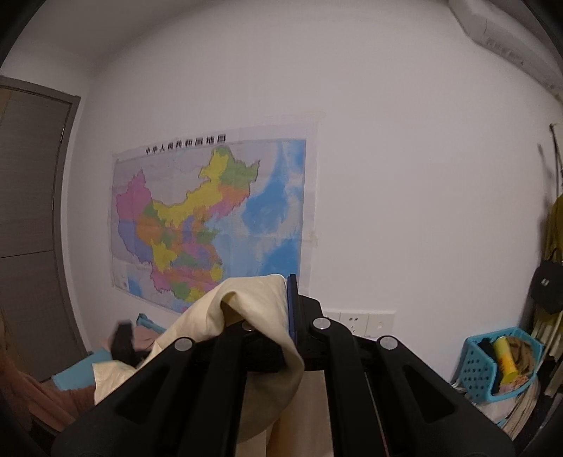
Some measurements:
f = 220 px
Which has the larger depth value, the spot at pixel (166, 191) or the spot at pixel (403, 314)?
the spot at pixel (166, 191)

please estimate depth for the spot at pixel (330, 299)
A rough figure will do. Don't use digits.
fifty-eight centimetres

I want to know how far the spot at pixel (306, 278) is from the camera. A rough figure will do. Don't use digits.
sixty centimetres

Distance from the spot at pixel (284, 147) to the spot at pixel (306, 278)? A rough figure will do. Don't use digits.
thirty-eight centimetres

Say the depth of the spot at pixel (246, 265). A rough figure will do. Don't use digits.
sixty-six centimetres

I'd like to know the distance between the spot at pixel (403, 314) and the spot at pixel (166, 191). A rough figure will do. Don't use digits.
ninety-one centimetres

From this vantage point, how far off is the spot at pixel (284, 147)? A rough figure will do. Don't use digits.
sixty centimetres

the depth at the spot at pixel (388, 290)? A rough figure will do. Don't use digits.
fifty-three centimetres

